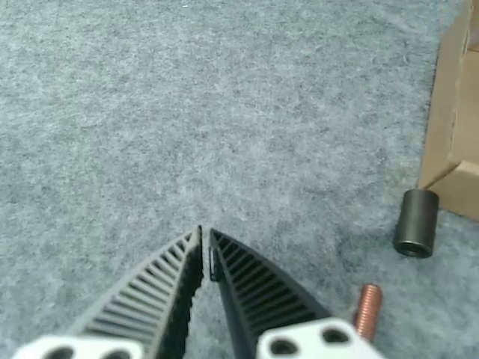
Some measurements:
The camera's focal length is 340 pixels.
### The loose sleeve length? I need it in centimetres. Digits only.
3.6

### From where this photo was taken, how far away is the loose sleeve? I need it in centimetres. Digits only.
17.7

